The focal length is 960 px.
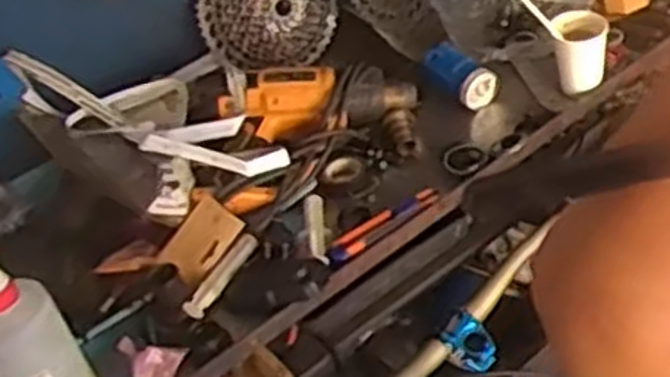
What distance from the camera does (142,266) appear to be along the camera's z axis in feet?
3.52

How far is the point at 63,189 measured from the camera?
1182 mm

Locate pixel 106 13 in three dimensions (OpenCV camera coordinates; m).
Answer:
(-0.288, -0.226, 1.288)

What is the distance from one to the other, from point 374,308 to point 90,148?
37.1 cm

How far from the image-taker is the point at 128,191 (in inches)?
43.20

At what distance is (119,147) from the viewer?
3.810 ft

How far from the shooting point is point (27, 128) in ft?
3.93

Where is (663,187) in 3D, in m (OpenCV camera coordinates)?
(0.036, 0.000, 0.103)

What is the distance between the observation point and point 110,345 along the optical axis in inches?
41.47

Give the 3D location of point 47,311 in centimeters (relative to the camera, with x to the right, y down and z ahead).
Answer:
(-25.0, 10.7, 92.0)

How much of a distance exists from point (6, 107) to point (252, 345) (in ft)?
1.36

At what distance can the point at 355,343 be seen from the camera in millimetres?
1156

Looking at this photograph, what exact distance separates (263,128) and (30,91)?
0.27 meters

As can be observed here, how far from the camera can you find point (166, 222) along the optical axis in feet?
3.48

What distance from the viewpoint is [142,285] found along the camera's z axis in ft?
3.50

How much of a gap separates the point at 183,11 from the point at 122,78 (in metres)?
0.13
